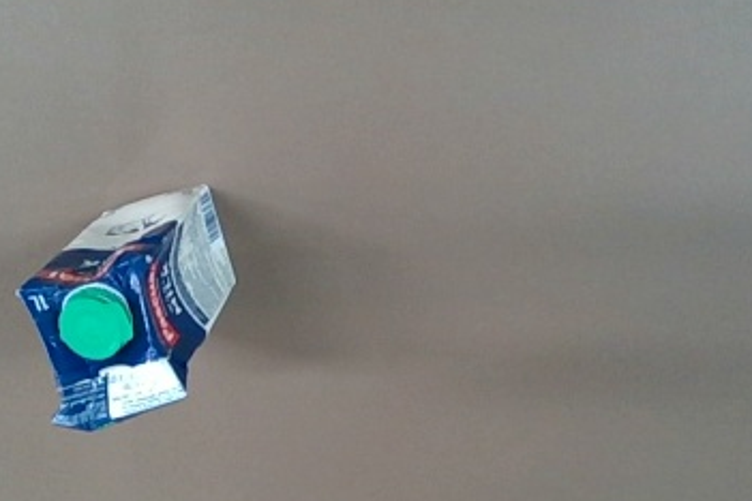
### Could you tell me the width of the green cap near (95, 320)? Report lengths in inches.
1.3

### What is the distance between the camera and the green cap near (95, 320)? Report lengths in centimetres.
37.6

